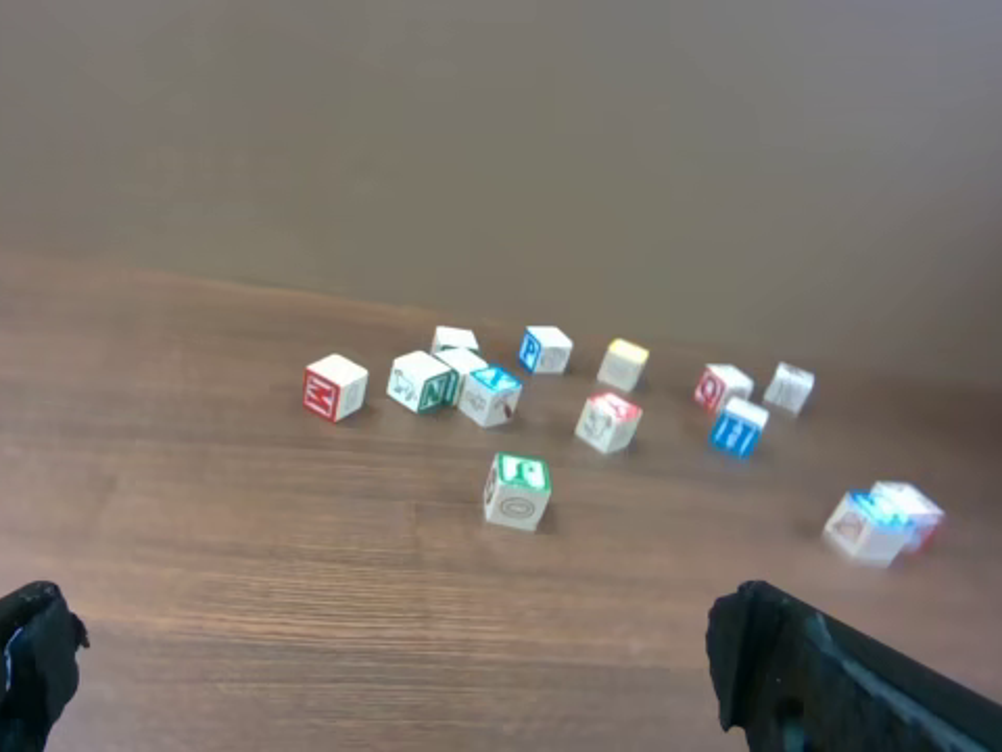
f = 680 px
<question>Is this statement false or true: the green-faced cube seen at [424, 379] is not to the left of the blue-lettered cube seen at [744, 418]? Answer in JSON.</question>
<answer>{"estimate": "false"}</answer>
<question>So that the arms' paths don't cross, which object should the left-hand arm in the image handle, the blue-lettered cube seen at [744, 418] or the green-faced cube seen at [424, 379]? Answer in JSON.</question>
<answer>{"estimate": "the green-faced cube"}</answer>
